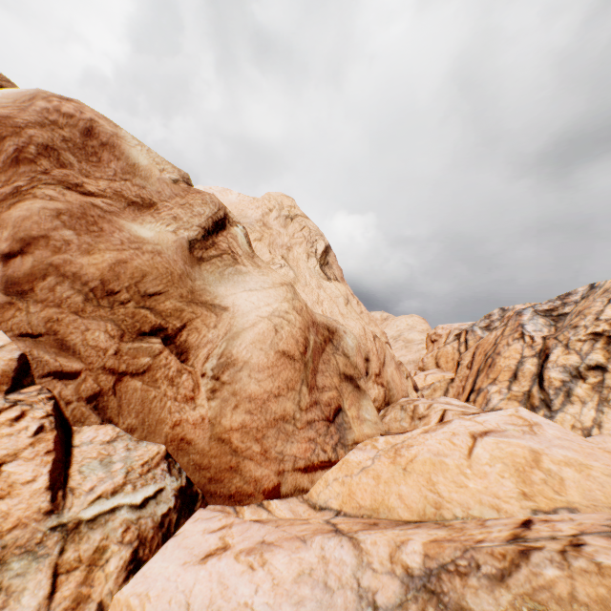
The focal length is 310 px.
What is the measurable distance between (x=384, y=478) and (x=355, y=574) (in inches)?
140

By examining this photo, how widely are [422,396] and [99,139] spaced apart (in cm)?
2281

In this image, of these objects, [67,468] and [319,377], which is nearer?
[67,468]

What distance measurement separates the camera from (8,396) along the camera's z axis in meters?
6.94

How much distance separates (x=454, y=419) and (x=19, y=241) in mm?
13996

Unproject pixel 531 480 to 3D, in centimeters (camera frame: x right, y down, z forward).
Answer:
(539, 418, 730)

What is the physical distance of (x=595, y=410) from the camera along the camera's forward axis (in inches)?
623

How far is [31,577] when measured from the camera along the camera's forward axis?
201 inches

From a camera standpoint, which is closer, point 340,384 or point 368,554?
point 368,554

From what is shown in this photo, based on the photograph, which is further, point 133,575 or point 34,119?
point 34,119

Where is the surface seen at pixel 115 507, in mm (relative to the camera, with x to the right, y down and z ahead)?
(-4023, 4265, 6453)

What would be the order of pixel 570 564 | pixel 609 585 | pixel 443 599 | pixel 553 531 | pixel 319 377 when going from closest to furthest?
pixel 609 585 → pixel 570 564 → pixel 443 599 → pixel 553 531 → pixel 319 377

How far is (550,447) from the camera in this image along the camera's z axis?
797cm

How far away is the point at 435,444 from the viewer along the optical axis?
905 centimetres

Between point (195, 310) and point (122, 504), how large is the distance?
5158 mm

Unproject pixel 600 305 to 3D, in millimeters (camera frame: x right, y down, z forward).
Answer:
(17850, -29, 18516)

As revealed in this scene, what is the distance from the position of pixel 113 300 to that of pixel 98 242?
189 cm

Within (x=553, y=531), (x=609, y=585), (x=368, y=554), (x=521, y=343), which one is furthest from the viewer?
(x=521, y=343)

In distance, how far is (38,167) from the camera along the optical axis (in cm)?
914

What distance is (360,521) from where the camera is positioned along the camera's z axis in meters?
7.49

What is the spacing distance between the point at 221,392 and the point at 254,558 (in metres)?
3.88

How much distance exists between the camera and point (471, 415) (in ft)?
33.8

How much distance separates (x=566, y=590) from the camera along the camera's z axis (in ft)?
12.7
